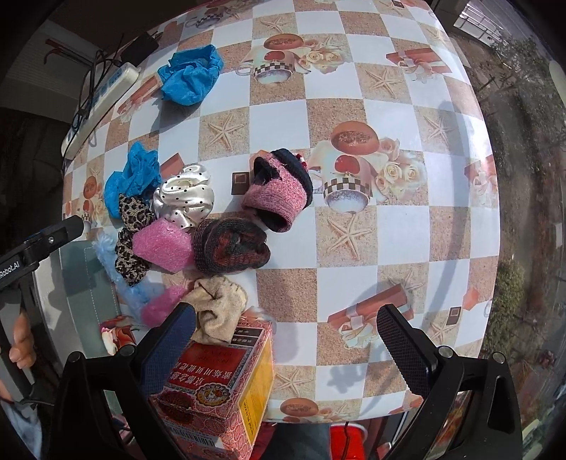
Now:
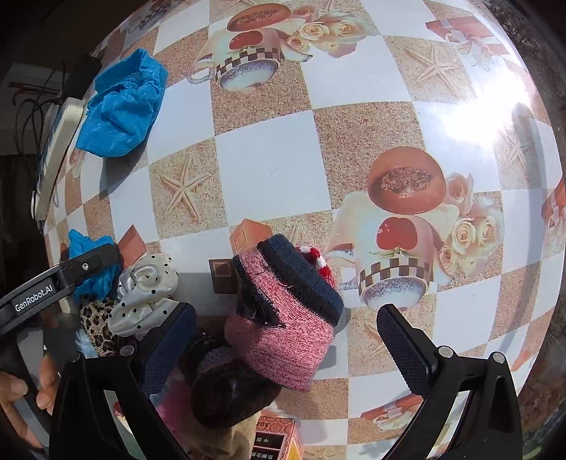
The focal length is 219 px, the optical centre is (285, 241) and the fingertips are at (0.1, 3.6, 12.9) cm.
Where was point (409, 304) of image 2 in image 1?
[357, 209]
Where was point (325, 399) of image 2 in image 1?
[298, 293]
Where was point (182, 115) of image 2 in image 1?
[229, 91]
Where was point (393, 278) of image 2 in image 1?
[345, 189]
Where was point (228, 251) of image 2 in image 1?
[246, 167]
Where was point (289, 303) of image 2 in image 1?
[285, 172]
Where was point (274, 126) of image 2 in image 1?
[284, 105]
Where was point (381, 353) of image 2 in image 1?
[340, 246]
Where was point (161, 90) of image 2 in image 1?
[218, 74]
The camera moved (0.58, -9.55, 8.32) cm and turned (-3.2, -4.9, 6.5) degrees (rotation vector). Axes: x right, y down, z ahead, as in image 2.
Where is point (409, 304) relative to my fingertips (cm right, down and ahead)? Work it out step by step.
Same point in image 1: (357, 209)
Lens distortion: too large to triangulate
Depth: about 12.3 cm
Right of the camera: about 8.2 cm
Down from the camera: about 4.1 cm
Offset = (right, down, depth) - fingertips = (8.2, 4.1, 12.3) - (0.1, 3.6, 12.9) = (8.1, 0.5, -0.6) cm
If I closed now, would that point be between the fingertips? no
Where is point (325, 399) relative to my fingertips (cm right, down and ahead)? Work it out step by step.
Same point in image 1: (298, 293)
Lens distortion: too large to triangulate
Depth: about 15.0 cm
Right of the camera: about 3.5 cm
Down from the camera: about 13.5 cm
Offset = (right, down, depth) - fingertips = (3.5, 13.5, 15.0) - (0.1, 3.6, 12.9) = (3.4, 9.9, 2.1) cm
If I closed now, would that point be between the fingertips? no
